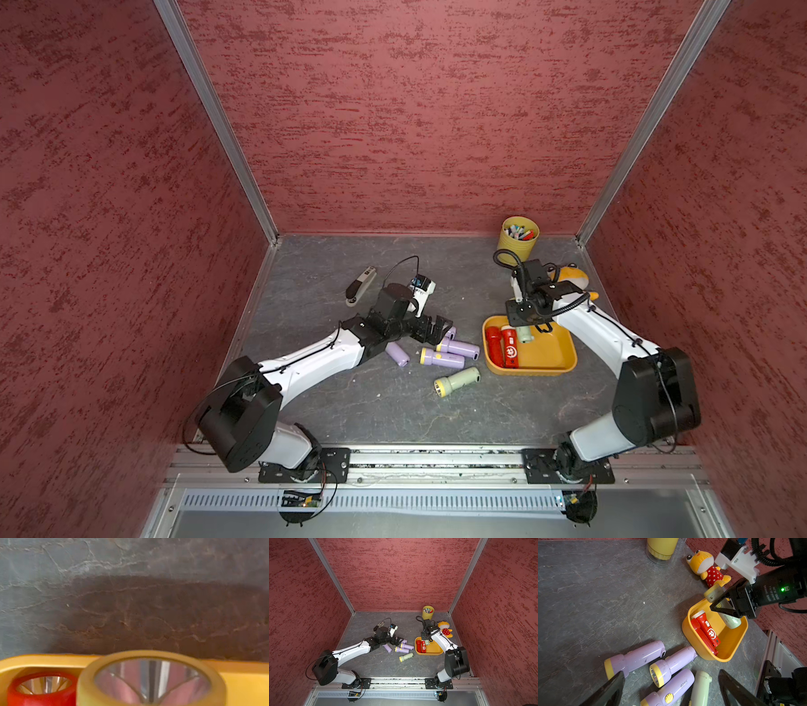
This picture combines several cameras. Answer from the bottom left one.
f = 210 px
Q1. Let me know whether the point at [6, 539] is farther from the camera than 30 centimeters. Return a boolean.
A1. False

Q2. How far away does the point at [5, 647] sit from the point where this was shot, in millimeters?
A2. Approximately 174 millimeters.

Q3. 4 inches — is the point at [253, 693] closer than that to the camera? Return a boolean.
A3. False

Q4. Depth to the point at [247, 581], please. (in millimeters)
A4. That's 176 millimeters.

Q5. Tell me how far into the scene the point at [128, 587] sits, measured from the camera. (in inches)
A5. Roughly 6.9 inches.

